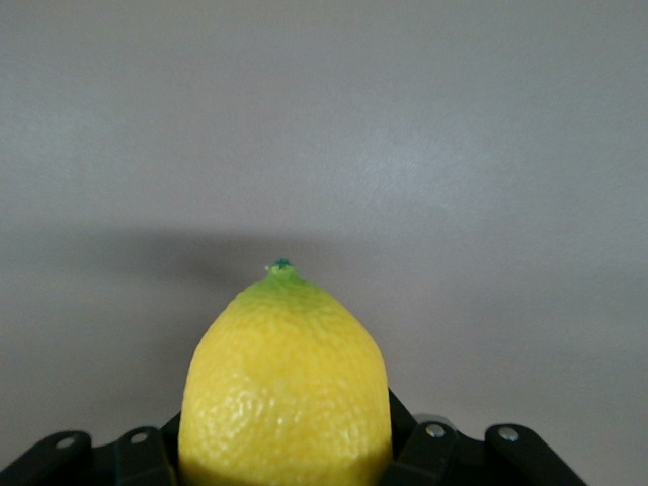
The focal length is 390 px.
How far back from the lens is the lemon? 3.5 inches
From where this photo was taken, how far away is the surface at [259, 413]? 3.4 inches
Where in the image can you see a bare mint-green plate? not visible
